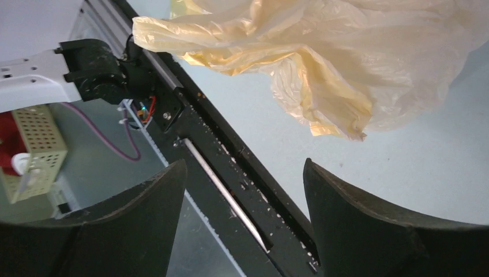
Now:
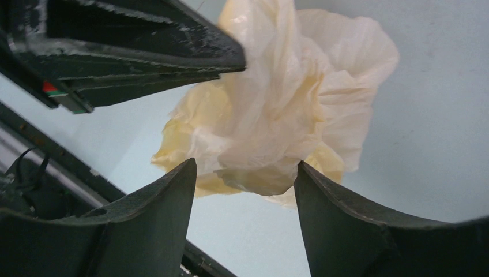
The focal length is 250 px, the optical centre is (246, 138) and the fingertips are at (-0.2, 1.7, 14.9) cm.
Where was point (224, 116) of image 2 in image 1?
out of view
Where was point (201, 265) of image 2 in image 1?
[241, 151]
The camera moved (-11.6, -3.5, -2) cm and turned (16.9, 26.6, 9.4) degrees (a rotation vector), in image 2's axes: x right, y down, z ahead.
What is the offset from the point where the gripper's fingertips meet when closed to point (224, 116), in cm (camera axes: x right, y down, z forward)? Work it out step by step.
Match in image 1: out of view, so can't triangulate
Estimated depth: about 13.9 cm
Right of the camera = (x - centre x) * depth / focal length = (224 - 246) * 13.9 / 250 = -1.2 cm
Down from the camera = (y - centre y) * depth / focal length = (116 - 138) * 13.9 / 250 = -1.2 cm
From the fingertips = (right, down, depth) - fingertips = (-1.2, -1.2, 13.9) - (-0.2, 1.7, 14.9) = (-1.0, -2.9, -1.0) cm
Between the fingers? no
